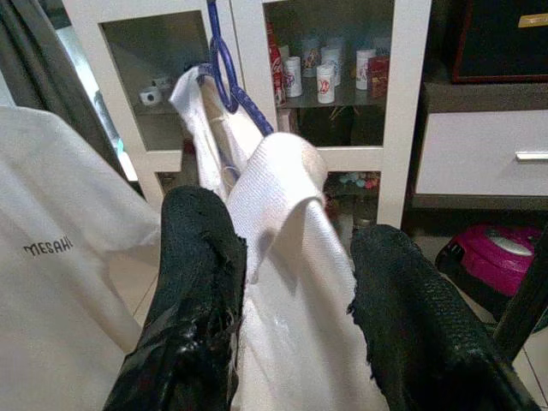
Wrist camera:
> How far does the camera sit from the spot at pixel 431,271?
7.2 cm
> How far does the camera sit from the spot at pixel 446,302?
6.3 cm
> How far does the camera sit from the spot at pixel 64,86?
113.3 cm
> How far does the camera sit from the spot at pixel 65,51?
114.4 cm
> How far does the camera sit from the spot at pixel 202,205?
8.4 cm
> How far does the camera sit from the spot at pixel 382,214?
85.2 cm
